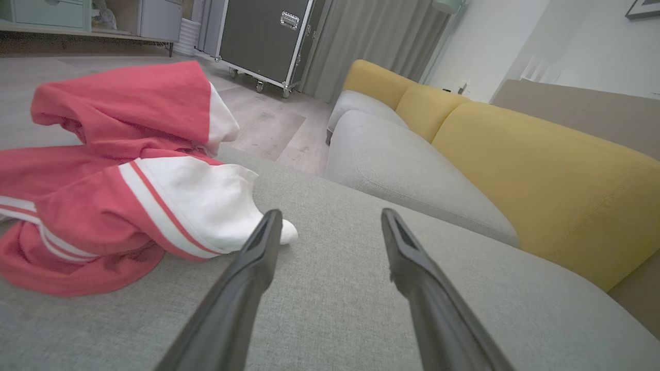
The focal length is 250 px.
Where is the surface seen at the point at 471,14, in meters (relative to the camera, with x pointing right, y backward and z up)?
(1.450, -2.507, 1.881)

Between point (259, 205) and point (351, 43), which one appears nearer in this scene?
point (259, 205)

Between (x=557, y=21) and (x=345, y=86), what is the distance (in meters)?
1.80

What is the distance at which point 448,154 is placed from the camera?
1.41 metres

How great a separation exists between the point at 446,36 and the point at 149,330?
374.5 centimetres

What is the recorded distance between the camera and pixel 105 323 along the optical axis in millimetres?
154

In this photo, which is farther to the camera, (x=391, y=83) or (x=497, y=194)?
(x=391, y=83)

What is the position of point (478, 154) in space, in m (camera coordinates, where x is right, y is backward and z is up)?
(0.690, -1.162, 0.196)

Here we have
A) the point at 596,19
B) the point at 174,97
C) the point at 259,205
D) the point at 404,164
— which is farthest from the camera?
the point at 596,19

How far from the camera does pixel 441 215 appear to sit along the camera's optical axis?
0.68 meters

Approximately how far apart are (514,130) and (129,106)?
1.24 m

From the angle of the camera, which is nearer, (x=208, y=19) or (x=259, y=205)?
(x=259, y=205)

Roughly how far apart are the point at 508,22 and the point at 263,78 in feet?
6.79

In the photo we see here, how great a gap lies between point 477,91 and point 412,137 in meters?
1.06

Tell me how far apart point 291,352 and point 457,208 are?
0.65 meters

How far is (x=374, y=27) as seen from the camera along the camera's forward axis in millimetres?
3122

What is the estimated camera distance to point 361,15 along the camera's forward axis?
306.7 centimetres

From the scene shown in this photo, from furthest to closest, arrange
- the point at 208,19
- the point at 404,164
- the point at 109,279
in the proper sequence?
the point at 208,19 → the point at 404,164 → the point at 109,279

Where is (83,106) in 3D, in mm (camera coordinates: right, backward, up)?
(-185, -181, 68)

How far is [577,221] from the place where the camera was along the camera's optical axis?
0.67 m

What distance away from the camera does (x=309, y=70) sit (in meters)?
3.37

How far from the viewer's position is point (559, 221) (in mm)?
703

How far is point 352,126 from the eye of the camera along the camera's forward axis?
1.18 meters
